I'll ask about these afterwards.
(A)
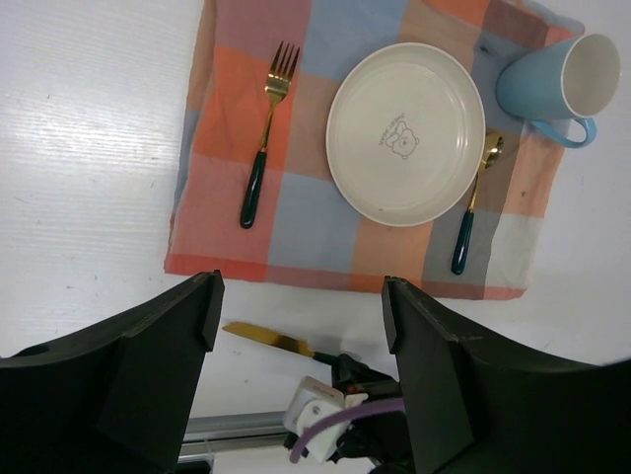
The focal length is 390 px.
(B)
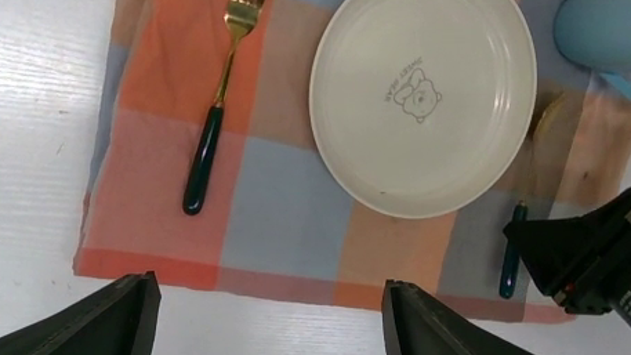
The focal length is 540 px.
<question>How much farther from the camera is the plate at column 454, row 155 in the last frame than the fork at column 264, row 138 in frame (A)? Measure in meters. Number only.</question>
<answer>0.063</answer>
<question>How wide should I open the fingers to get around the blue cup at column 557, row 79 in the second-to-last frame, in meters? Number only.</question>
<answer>0.106</answer>
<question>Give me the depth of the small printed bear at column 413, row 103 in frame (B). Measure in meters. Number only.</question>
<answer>0.442</answer>
